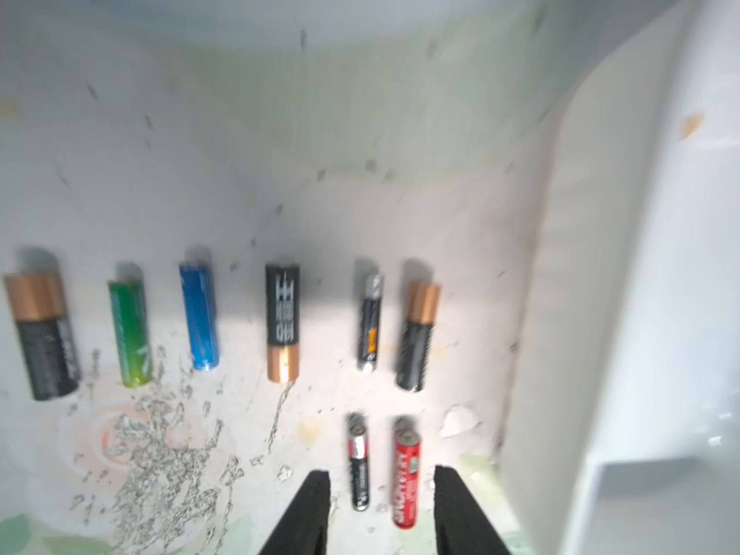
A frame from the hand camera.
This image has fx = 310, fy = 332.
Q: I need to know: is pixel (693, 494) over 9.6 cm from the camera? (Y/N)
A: Y
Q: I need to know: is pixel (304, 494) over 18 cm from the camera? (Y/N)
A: N
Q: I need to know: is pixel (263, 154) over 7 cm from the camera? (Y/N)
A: Y
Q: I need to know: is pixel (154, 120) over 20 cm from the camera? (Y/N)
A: N
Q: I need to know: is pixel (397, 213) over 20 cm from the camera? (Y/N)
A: N
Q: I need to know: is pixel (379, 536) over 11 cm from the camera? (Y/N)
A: Y
